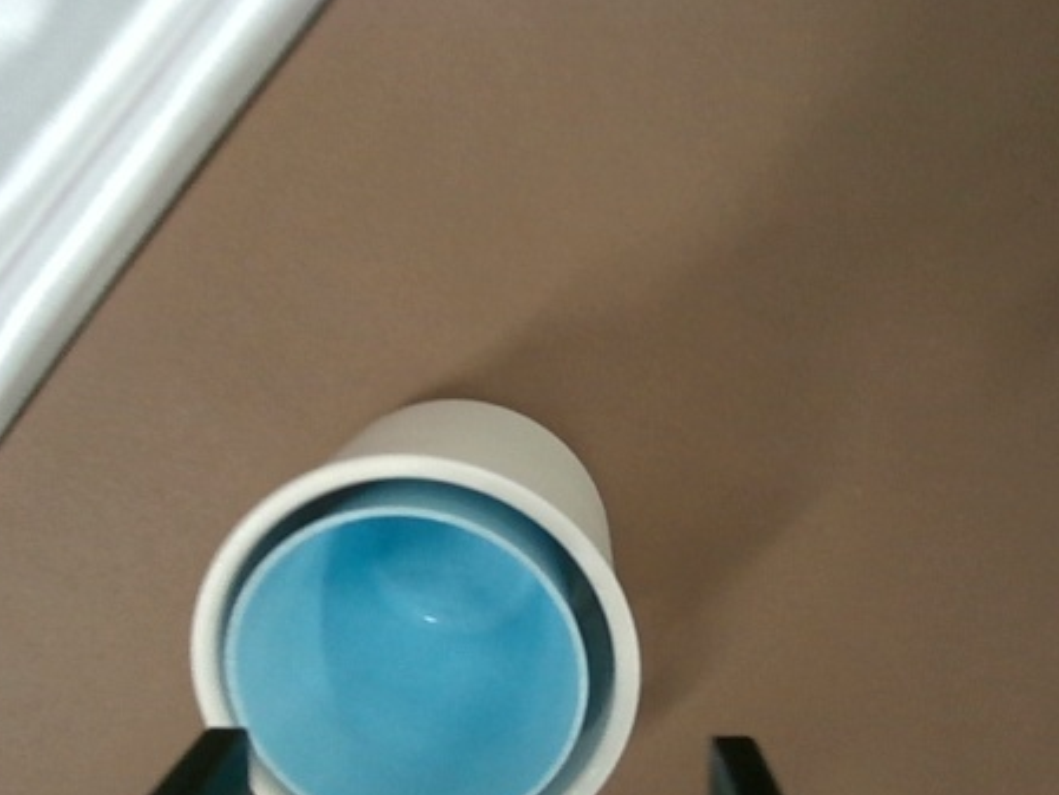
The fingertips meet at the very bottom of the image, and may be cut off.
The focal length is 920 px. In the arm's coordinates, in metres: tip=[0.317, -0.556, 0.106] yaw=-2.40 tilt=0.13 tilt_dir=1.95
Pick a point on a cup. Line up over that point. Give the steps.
Cup: at (413, 635)
Where the gripper would land: (519, 582)
Error right in the image ≈ -0.030 m
Error up in the image ≈ -0.013 m
Image right, in the arm's axes = (cos(yaw), sin(yaw)) = (cos(-2.40), sin(-2.40)) = (-0.737, -0.675)
Image up, in the arm's axes = (-sin(yaw), cos(yaw)) = (0.675, -0.737)
Move = error right × image right + error up × image up = -0.030 × (-0.737, -0.675) + (-0.013) × (0.675, -0.737) = (0.013, 0.030) m
New position = tip + move = (0.317, -0.556) + (0.013, 0.030) = (0.330, -0.526) m
Length of the move = √(0.013² + 0.030²) = 0.033 m
Lined up already (within 0.02 m)? 0.033 ≥ 0.02, so no
